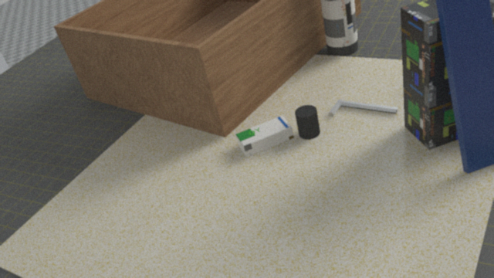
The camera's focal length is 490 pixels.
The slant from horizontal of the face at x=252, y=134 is 0°.
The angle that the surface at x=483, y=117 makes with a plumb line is 17°.
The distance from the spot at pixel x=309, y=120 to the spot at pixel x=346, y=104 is 0.07 metres.
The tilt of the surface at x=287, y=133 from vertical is 1°.
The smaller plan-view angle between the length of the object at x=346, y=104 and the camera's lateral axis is 32°.
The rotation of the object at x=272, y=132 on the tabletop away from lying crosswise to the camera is 21°.
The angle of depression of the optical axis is 35°.
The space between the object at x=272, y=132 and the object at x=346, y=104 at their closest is 0.05 metres.
